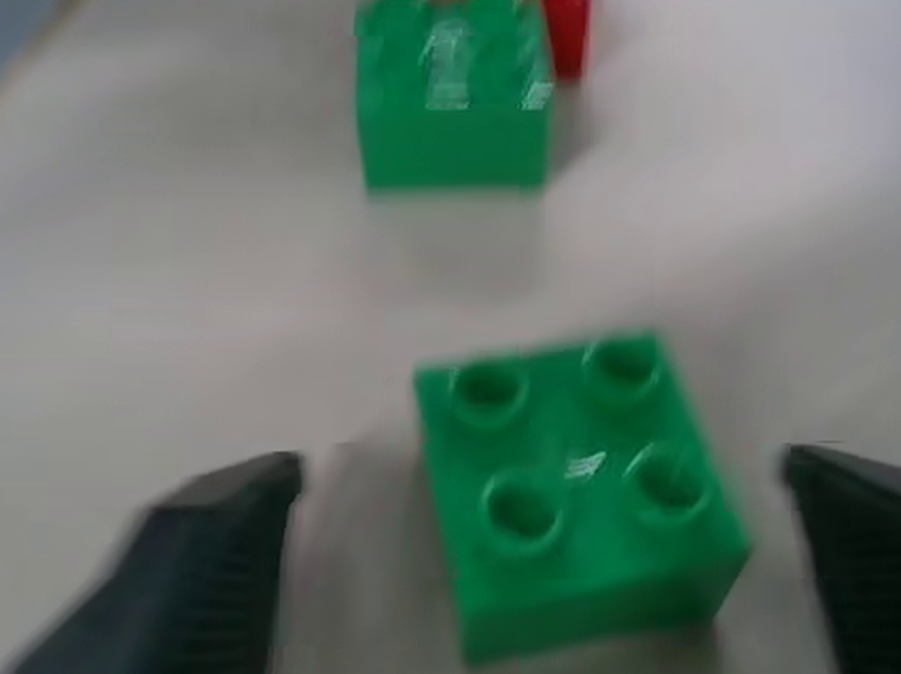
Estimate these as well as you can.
Looking at the picture, what's the actual width of the green brick seen at column 584, row 503? -> Around 3.1 cm
